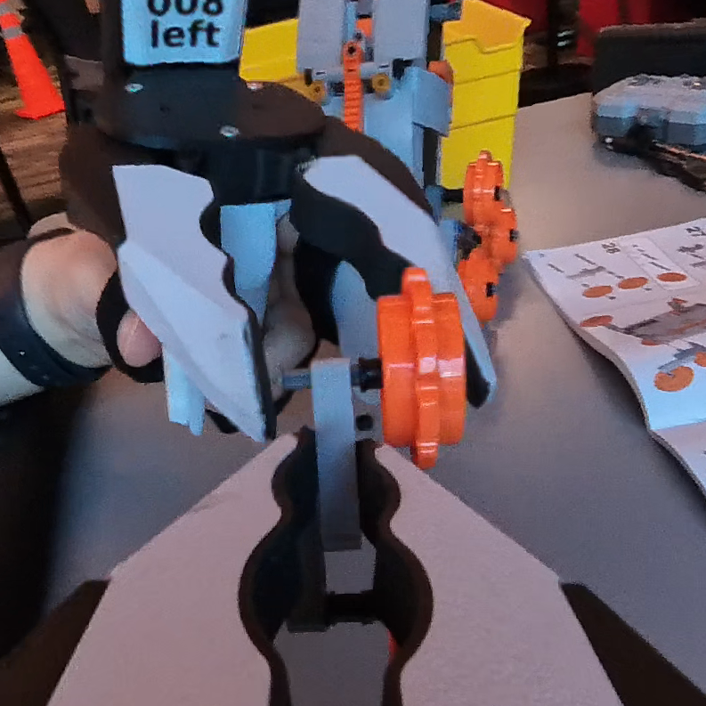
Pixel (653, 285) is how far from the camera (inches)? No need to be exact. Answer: Roughly 15 inches.
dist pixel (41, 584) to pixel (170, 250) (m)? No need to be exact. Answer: Roughly 0.16 meters.
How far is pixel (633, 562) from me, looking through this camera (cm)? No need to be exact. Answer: Roughly 24 centimeters.
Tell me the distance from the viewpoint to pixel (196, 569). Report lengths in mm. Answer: Roughly 93 millimeters.
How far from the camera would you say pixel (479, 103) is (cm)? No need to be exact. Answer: Roughly 51 centimeters.
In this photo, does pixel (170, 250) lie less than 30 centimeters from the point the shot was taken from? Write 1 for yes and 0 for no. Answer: 1
